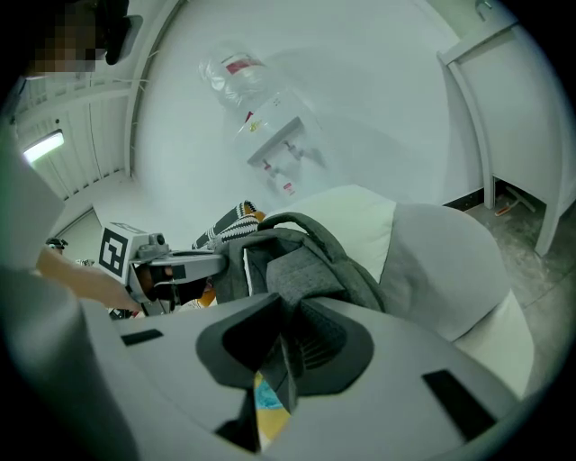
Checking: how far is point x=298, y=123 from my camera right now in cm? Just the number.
34.7
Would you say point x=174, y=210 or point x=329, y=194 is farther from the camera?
point x=174, y=210
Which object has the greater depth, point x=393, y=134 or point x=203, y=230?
point x=203, y=230
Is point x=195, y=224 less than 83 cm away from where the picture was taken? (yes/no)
No
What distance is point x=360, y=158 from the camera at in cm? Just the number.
57.4
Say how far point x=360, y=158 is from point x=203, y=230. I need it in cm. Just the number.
174.0
